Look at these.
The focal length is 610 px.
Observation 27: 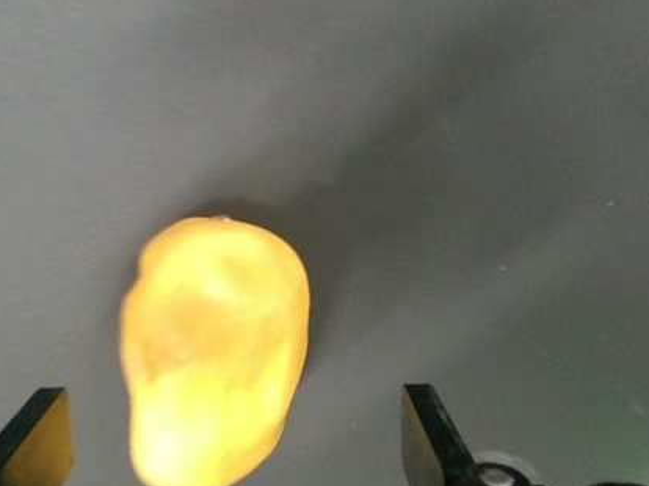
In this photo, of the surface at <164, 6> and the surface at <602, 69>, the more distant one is the surface at <602, 69>.
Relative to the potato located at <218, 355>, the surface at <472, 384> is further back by 8.1 centimetres.
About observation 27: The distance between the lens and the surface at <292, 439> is 25.4 centimetres.
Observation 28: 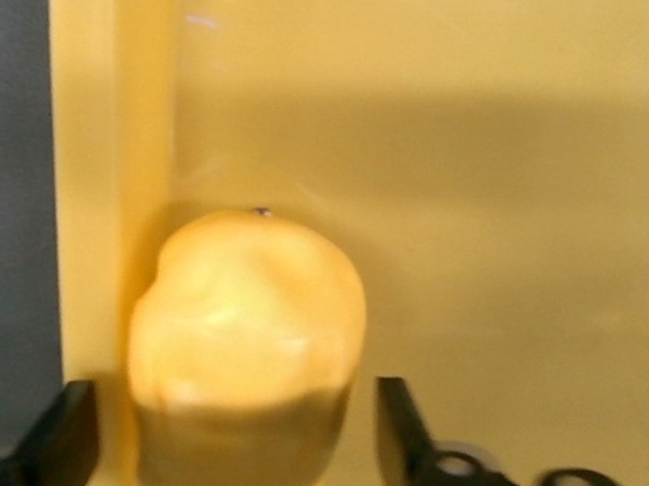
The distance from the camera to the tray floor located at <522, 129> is 17.8 centimetres.
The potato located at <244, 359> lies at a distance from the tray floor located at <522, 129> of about 10.4 centimetres.
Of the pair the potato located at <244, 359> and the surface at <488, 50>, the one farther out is the surface at <488, 50>.
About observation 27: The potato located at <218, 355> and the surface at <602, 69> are 16.0 centimetres apart.
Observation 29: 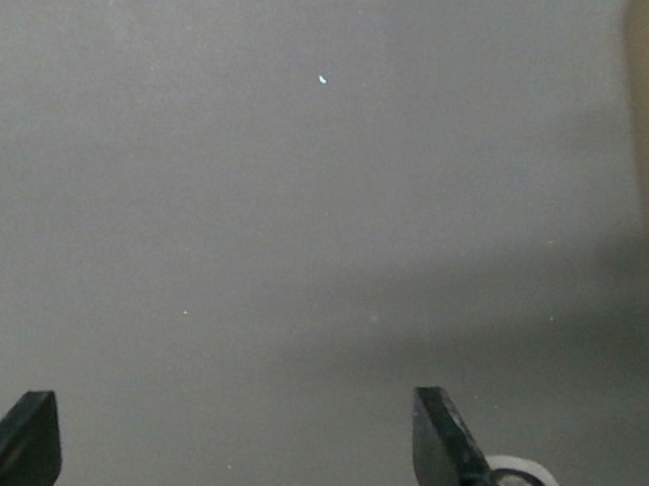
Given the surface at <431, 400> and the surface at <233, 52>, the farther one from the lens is the surface at <233, 52>.
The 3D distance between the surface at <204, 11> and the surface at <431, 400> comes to 40.8 centimetres.
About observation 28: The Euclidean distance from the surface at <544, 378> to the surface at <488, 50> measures 11.3 centimetres.
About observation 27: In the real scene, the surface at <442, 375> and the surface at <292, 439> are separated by 6.7 centimetres, point to point.
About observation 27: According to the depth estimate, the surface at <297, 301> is 19.4 centimetres from the camera.
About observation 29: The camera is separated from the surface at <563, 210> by 51.1 centimetres.
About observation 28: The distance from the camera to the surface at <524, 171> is 18.4 centimetres.
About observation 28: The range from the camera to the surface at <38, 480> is 11.7 centimetres.
